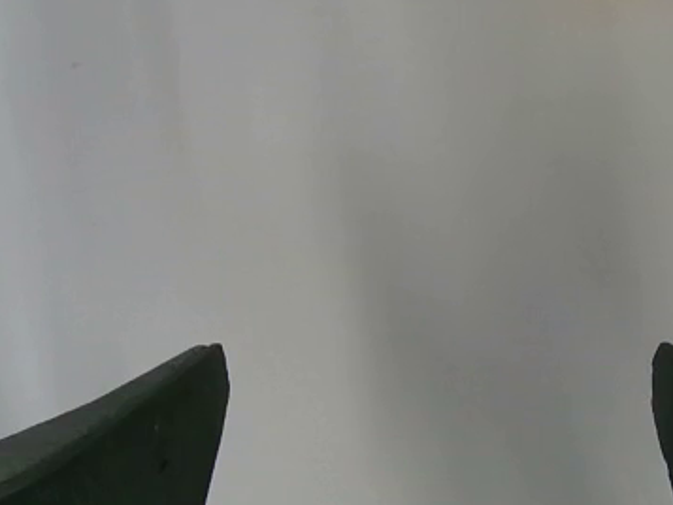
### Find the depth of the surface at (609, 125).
33.8 cm, roughly.

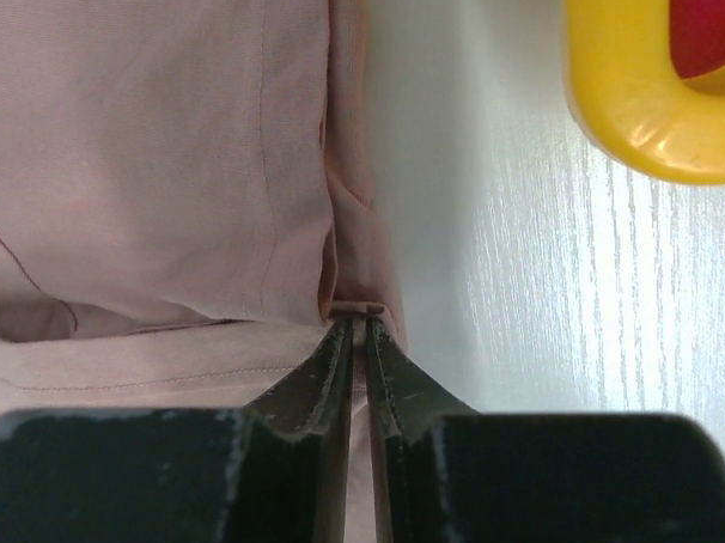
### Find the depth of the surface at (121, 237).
15.9 cm, roughly.

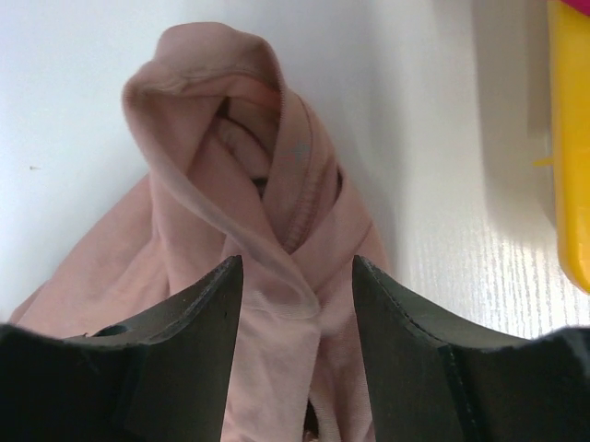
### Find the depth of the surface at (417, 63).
18.3 cm, roughly.

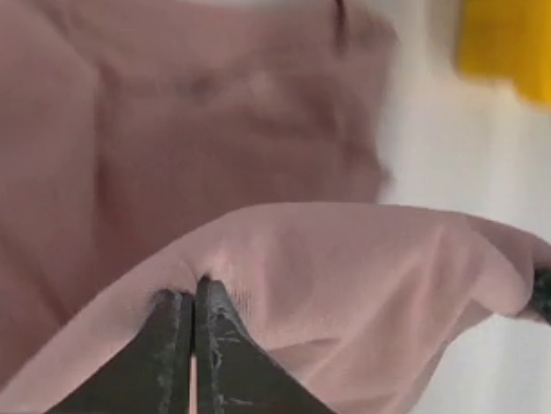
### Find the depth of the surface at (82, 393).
8.3 cm, roughly.

